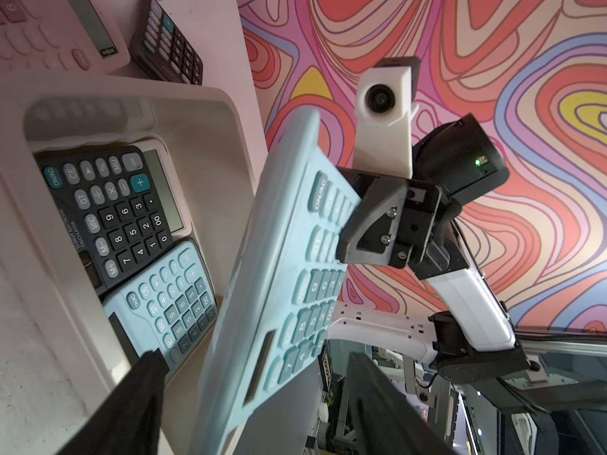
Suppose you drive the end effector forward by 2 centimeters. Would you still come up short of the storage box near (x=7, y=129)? yep
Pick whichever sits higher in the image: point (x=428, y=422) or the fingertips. the fingertips
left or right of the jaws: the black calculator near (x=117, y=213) left
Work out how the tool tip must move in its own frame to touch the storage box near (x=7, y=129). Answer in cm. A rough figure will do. left by 11 centimeters, up by 7 centimeters and forward by 5 centimeters
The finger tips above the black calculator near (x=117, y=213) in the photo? nope
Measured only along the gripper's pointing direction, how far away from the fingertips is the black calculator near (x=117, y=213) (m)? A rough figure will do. 0.16 meters
